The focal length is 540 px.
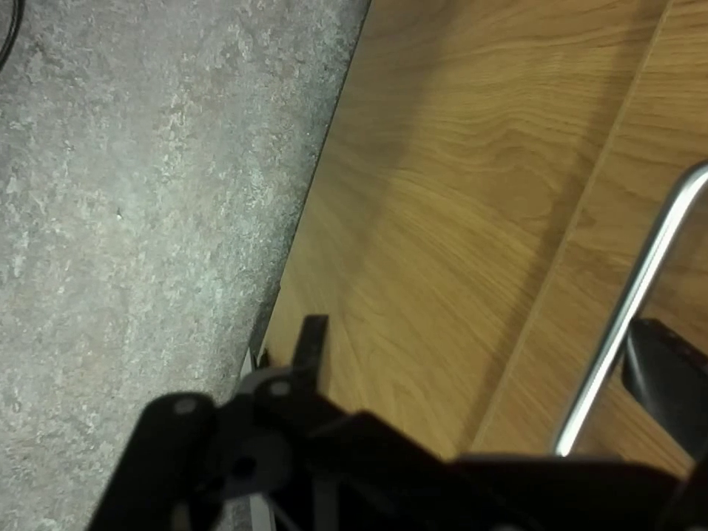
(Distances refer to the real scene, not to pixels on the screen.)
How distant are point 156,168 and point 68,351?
1.113 ft

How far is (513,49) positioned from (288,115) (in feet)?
1.925

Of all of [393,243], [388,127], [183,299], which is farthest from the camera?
[183,299]

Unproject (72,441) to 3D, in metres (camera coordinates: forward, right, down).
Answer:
(0.951, -0.486, 0.306)

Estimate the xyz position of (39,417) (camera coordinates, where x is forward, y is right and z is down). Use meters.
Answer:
(0.923, -0.527, 0.256)

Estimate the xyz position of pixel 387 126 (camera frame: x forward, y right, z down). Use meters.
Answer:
(0.510, 0.031, -0.131)

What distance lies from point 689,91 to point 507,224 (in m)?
0.106

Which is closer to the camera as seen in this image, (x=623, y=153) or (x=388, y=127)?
(x=623, y=153)

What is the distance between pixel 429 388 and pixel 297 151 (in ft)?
2.074

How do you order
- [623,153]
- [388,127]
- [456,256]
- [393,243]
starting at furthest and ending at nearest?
[388,127] → [393,243] → [456,256] → [623,153]

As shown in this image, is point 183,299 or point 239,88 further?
point 183,299

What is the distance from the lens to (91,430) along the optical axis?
3.123 ft

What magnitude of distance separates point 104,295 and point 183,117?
0.314m

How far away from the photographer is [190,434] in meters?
0.100

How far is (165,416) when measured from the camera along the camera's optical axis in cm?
10.5

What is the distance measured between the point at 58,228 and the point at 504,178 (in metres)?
0.760

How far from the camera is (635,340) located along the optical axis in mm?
149

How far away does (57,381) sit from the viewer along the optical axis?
911mm

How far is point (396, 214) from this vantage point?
43.0 cm

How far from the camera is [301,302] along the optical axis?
26.42 inches

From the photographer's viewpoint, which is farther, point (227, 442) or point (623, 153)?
point (623, 153)

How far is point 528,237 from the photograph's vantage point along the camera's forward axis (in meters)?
0.258

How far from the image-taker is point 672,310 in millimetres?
172
